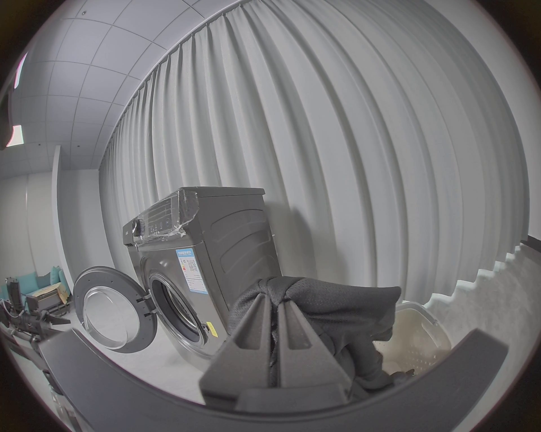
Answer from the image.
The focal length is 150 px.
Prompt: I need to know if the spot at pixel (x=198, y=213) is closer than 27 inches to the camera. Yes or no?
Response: yes

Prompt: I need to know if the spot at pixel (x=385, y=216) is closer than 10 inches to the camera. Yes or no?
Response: no

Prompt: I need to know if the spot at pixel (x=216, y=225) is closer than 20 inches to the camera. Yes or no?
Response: yes

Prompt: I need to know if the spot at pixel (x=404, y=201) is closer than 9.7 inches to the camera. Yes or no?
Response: no

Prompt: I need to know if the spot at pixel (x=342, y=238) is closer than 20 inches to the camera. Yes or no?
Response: no

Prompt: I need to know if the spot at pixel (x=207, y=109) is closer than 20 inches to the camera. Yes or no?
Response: no

